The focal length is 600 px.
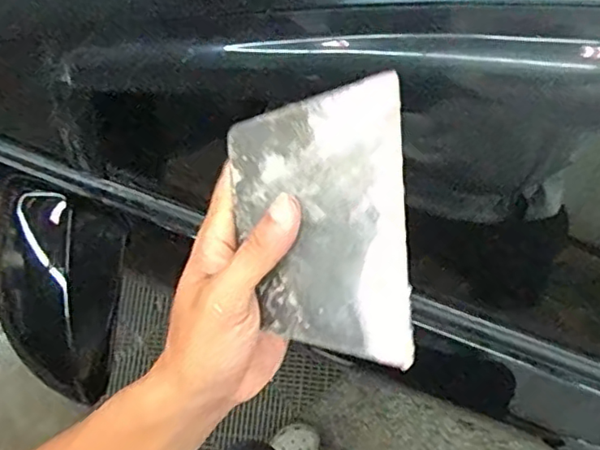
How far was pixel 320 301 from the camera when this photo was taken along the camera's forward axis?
32.8 centimetres

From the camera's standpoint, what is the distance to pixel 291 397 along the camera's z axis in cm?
147.3

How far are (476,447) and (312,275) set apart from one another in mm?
1319

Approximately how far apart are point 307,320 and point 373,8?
0.576 ft

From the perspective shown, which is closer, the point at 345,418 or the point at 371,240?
the point at 371,240

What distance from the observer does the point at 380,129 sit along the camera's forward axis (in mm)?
301

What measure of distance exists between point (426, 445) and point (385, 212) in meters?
1.296

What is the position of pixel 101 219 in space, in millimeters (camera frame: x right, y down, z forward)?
(-223, -6, 684)

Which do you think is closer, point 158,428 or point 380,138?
point 380,138

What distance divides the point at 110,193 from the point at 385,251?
455 mm

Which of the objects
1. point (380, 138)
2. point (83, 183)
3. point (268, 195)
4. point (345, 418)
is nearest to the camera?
point (380, 138)

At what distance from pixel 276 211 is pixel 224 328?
6.7cm

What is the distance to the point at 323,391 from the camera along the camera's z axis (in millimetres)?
1453

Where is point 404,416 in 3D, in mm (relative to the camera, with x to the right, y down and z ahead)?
(254, 463, 1436)

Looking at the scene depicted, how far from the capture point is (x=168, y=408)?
34.0 centimetres

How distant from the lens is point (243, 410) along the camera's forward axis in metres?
1.498

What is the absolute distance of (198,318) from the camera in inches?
12.35

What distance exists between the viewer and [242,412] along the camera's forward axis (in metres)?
1.497

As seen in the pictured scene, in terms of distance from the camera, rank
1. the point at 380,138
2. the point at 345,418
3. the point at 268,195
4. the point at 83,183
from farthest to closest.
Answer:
the point at 345,418, the point at 83,183, the point at 268,195, the point at 380,138

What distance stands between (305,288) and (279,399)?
1.217 meters

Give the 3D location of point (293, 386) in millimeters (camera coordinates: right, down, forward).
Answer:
(-16, 397, 1473)

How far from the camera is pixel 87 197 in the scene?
680mm

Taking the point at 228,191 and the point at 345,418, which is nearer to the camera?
the point at 228,191
